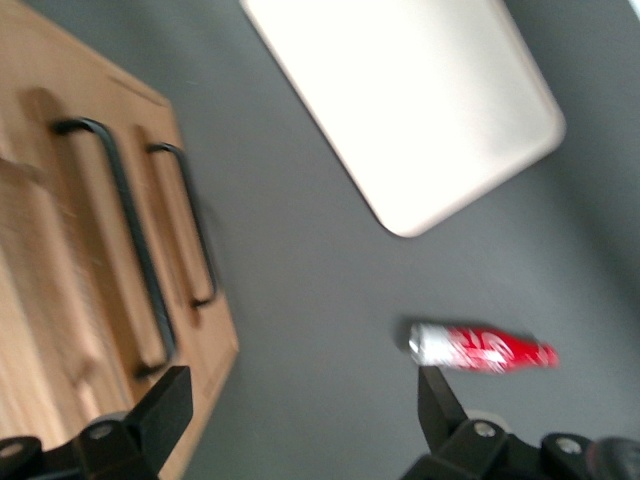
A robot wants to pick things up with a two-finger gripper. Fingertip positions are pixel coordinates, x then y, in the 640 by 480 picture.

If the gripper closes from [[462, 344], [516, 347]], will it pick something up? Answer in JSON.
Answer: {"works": false, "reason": "too_narrow"}

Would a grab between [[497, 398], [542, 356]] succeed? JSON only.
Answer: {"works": false, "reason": "finger_hits_object"}

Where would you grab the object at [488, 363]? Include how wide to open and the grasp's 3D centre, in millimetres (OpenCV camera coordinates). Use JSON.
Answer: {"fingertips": [[464, 370], [472, 317]], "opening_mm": 78, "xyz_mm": [200, 145, 536]}

